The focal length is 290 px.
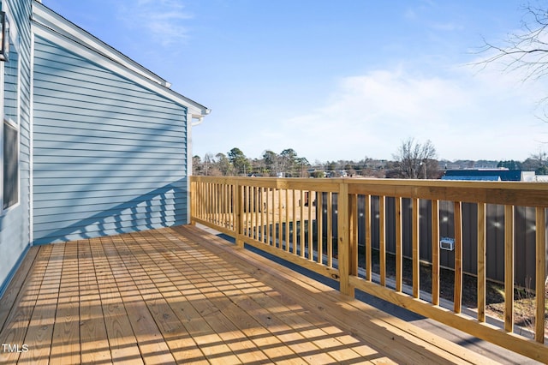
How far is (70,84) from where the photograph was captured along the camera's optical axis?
14.4 feet

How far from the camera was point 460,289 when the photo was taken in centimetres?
165

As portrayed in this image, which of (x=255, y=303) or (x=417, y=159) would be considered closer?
(x=255, y=303)

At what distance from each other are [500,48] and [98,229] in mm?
9042

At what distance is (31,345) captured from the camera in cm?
168

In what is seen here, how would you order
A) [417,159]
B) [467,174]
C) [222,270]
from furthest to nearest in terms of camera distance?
1. [417,159]
2. [467,174]
3. [222,270]

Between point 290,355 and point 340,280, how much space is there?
0.98 m

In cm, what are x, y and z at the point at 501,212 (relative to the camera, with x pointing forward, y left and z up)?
(560, -441, -57)

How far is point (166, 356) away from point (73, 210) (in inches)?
155

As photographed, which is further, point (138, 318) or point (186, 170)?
point (186, 170)

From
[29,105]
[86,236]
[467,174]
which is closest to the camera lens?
[29,105]

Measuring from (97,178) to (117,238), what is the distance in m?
1.04

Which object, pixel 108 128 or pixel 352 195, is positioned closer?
pixel 352 195

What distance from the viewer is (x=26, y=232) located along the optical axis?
3795 millimetres

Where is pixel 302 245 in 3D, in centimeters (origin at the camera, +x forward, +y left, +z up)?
(288, -29, -63)

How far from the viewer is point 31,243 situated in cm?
408

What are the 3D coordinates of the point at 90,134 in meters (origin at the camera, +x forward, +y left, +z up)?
(4.61, 2.94, 0.77)

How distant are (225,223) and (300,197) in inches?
71.4

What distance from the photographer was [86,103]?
4.55 meters

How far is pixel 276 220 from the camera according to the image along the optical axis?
27.2 feet

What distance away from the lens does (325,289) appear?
8.31ft

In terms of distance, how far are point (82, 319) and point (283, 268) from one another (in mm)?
1812

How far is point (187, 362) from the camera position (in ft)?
4.96
